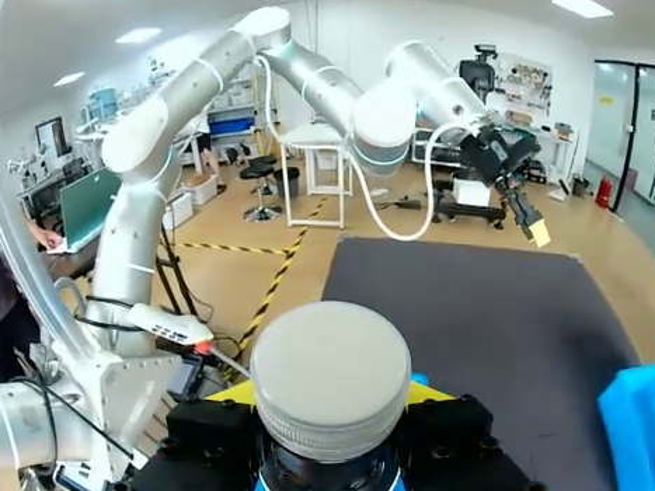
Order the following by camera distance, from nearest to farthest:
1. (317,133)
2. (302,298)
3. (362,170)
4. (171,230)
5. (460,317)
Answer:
(460,317) < (362,170) < (302,298) < (317,133) < (171,230)

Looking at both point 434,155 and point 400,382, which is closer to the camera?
point 400,382

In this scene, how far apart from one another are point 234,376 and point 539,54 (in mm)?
5291

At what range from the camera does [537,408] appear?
0.991ft

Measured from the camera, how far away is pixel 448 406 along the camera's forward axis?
0.252 ft

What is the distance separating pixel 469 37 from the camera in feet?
10.229

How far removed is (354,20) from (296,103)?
155.0 centimetres

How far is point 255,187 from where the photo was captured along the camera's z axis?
131.04 inches

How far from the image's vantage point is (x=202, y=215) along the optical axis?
9.140 feet

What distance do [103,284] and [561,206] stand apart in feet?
13.467

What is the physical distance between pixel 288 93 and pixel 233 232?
100.43 inches

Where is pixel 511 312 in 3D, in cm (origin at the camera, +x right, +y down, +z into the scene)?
(35.1, 12.2, 48.0)

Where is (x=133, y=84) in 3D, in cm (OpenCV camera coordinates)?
(-363.9, -309.4, 408.5)

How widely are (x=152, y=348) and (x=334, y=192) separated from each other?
2.745 meters

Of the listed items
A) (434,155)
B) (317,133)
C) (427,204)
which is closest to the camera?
(317,133)

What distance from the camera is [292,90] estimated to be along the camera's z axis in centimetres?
384.9

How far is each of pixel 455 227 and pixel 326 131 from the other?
137.4cm

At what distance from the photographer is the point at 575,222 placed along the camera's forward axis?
248.7 cm

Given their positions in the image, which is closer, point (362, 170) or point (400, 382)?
point (400, 382)

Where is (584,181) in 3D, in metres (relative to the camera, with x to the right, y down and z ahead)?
(3.812, -1.080, 3.144)

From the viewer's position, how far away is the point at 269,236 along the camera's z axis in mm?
2329

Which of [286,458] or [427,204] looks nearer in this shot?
[286,458]

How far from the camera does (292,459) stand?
0.231ft
